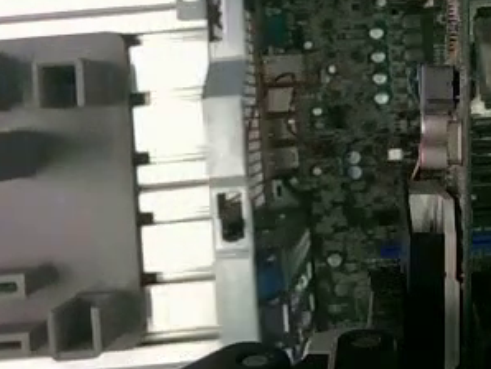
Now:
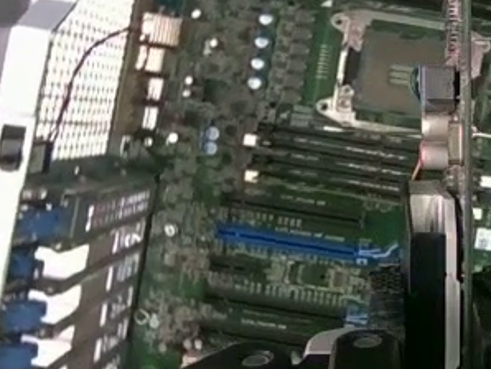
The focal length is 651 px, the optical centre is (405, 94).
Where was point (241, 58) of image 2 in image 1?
[359, 78]
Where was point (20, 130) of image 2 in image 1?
[235, 197]
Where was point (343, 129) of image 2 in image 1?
[476, 121]
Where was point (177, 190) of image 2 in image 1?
[330, 221]
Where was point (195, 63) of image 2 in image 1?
[315, 94]
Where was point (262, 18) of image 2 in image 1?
[373, 33]
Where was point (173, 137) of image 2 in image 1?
[317, 171]
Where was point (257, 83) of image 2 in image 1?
[385, 97]
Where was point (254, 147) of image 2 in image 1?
[400, 160]
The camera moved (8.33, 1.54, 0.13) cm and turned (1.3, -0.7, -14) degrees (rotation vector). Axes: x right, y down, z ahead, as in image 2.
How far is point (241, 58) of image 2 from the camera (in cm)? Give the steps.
Match in image 1: (359, 78)
Lens distortion: small
Without the rotation = (359, 78) rotated by (-1.3, 0.7, 14) degrees = (370, 83)
Disparity in x = 370 - 241 = 129 px
Pixels from centre = 370 - 405 = -35 px
Depth = (focal length * move right - pixels from centre * move ahead) / disparity = (651 * 8.33 - (-35) * 0.13) / 129 = (5422.83 - (-4.55)) / 129 = 5427.38 / 129 = 42.1 cm
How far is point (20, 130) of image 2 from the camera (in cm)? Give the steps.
Match in image 1: (235, 197)
Lens distortion: small
Without the rotation = (235, 197) rotated by (-1.3, 0.7, 14) degrees = (221, 168)
Disparity in x = 221 - 20 = 201 px
Pixels from centre = 221 - 405 = -184 px
Depth = (focal length * move right - pixels from centre * move ahead) / disparity = (651 * 8.33 - (-184) * 0.13) / 201 = (5422.83 - (-23.92)) / 201 = 5446.75 / 201 = 27.1 cm
